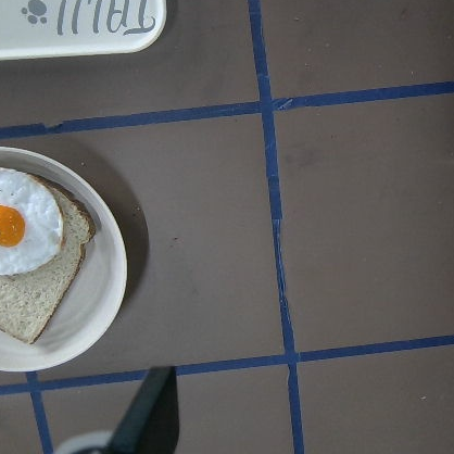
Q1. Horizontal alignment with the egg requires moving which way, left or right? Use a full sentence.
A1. Relative to the end effector, the egg falls on the left.

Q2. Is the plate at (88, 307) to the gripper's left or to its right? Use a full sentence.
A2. Measured against the claw, the plate at (88, 307) lies left.

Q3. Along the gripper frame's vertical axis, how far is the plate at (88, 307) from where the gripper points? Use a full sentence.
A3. The gripper's vertical error to the plate at (88, 307), expressed in its own frame, is 3.1 inches down.

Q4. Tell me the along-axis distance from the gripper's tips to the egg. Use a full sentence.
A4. The egg lies ahead of the gripper tips, along the gripper axis, by 10.1 inches.

